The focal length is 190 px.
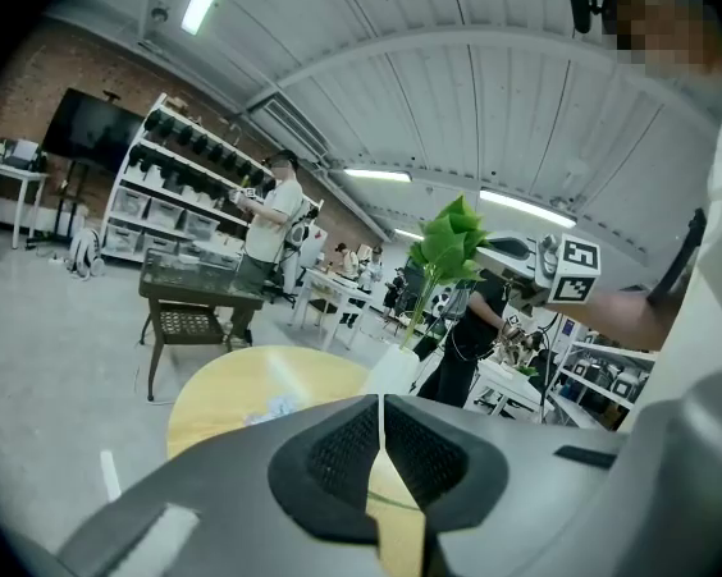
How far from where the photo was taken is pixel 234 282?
1118 millimetres

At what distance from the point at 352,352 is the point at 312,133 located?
335.7 cm

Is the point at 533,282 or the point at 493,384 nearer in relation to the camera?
the point at 533,282

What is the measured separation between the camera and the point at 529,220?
2337 mm

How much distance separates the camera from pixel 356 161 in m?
3.359

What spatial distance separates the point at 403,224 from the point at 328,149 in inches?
100.13

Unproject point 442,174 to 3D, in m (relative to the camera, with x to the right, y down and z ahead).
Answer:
(1.167, -1.704, 2.510)

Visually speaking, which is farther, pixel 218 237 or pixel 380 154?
pixel 380 154

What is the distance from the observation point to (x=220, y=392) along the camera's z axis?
287 mm

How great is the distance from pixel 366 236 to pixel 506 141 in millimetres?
4613

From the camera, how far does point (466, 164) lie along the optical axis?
2.112 metres

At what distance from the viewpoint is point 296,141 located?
9.087 ft

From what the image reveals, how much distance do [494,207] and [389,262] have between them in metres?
2.750

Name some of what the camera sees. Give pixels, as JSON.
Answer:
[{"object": "shelving rack", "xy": [176, 188]}]

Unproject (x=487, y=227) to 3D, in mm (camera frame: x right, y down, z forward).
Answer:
(2462, -1254, 3315)

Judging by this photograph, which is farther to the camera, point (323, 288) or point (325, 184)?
point (325, 184)

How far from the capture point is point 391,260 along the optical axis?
488.5cm

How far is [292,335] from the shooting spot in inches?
87.91
